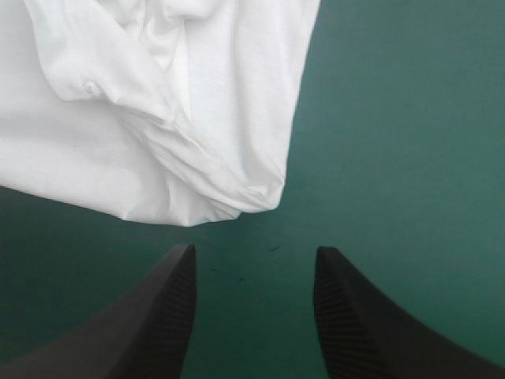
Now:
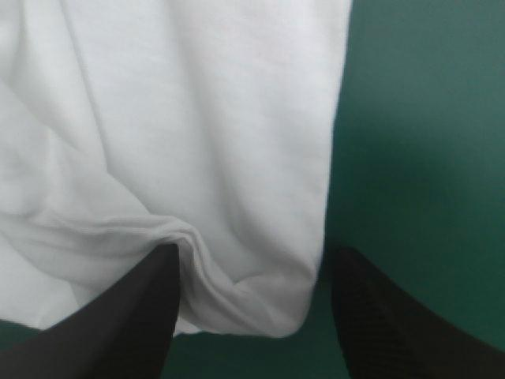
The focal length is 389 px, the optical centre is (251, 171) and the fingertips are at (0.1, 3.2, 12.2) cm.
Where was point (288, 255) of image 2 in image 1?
[269, 171]
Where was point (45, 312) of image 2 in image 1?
[132, 208]
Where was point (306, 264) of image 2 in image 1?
[278, 177]
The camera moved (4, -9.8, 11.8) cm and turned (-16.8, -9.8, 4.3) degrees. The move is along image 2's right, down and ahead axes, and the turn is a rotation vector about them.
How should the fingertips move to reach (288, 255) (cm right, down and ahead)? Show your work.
Same point in image 1: (269, 171)
Lens distortion: small
With the camera's turn undone = (269, 171) rotated by (16.8, 9.8, -4.3) degrees = (335, 48)
Parallax in y = 48 - 255 = -207 px
Pixels from centre = 48 - 171 = -123 px
Depth = (focal length · move down - pixels from centre · move ahead) / parallax = (389 · (-9.8) - (-123) · 11.8) / (-207) = (-3812.2 - (-1451.4)) / (-207) = -2360.8 / (-207) = 11.4 cm
Right of the camera = (x - centre x) · depth / focal length = (288 - 251) · 11.4 / 389 = 1.1 cm
Down from the camera = (y - centre y) · depth / focal length = (255 - 171) · 11.4 / 389 = 2.5 cm
Offset = (right, down, depth) - fingertips = (1.1, 2.5, 11.4) - (0.1, 3.2, 12.2) = (1.0, -0.7, -0.8) cm
Would closing now pinch that exact spot? maybe
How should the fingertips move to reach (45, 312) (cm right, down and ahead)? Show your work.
Same point in image 1: (132, 208)
Lens distortion: small
With the camera's turn undone = (132, 208) rotated by (16.8, 9.8, -4.3) degrees = (200, 100)
Parallax in y = 100 - 312 = -212 px
Pixels from centre = 100 - 171 = -71 px
Depth = (focal length · move down - pixels from centre · move ahead) / parallax = (389 · (-9.8) - (-71) · 11.8) / (-212) = (-3812.2 - (-837.8)) / (-212) = -2974.4 / (-212) = 14.0 cm
Right of the camera = (x - centre x) · depth / focal length = (45 - 251) · 14.0 / 389 = -7.4 cm
Down from the camera = (y - centre y) · depth / focal length = (312 - 171) · 14.0 / 389 = 5.1 cm
Offset = (right, down, depth) - fingertips = (-7.4, 5.1, 14.0) - (0.1, 3.2, 12.2) = (-7.5, 1.9, 1.8) cm
Would closing now pinch that exact spot? no
